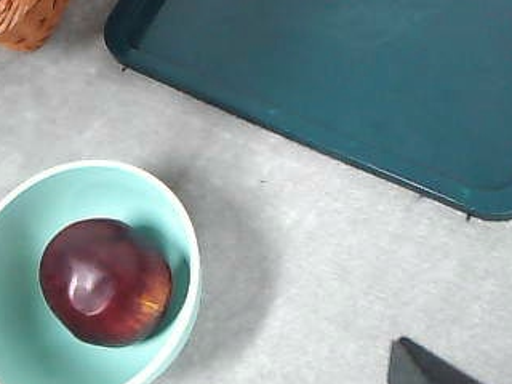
Q: Where does the tray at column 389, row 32 sit, left or right, with respect to the gripper?
1. right
2. left
A: 1. right
Q: How far does the hand have to reach forward to get level with the tray?
1. 0.138 m
2. 0.297 m
A: 2. 0.297 m
